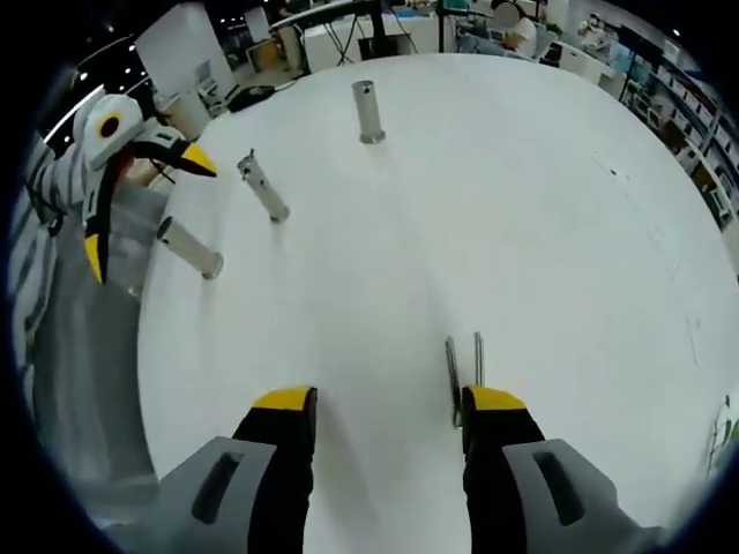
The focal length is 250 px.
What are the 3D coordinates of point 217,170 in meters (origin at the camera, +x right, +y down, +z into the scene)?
(-0.218, -0.149, 0.247)

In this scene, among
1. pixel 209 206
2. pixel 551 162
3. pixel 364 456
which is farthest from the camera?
pixel 209 206

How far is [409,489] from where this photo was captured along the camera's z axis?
99 millimetres

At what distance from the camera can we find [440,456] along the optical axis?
0.346ft

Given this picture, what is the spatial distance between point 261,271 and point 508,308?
171mm

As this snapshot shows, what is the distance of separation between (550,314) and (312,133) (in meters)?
0.294

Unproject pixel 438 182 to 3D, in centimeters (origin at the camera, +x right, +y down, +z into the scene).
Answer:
(4.6, -8.0, 18.2)

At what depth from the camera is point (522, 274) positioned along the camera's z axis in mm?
142

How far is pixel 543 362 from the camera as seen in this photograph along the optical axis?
0.387 ft

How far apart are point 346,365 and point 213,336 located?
0.357 ft

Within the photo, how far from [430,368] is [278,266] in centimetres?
12.4

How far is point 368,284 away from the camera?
15.2 cm

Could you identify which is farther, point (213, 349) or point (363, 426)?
point (213, 349)

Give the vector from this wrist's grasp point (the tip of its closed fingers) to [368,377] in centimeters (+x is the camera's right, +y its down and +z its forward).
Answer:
(-1.1, -0.8, 0.4)

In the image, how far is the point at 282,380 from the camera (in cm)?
13.3

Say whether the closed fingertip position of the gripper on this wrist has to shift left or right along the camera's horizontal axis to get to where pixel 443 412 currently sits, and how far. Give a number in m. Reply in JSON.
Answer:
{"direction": "right", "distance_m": 0.030}

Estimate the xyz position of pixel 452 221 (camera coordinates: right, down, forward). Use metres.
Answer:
(0.050, -0.043, 0.165)

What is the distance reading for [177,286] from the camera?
0.176 meters

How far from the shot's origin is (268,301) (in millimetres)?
156

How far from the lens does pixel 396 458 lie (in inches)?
4.25

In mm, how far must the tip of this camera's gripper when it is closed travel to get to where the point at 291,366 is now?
61

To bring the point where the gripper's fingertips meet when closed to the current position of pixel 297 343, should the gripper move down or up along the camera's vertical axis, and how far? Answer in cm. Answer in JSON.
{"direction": "up", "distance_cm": 2.4}

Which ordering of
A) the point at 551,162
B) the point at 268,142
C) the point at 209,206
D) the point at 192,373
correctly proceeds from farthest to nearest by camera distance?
the point at 268,142 → the point at 209,206 → the point at 551,162 → the point at 192,373

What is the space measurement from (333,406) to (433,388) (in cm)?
5.7

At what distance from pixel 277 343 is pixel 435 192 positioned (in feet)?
0.517

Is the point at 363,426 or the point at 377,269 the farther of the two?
the point at 377,269

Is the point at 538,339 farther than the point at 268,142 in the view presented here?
No
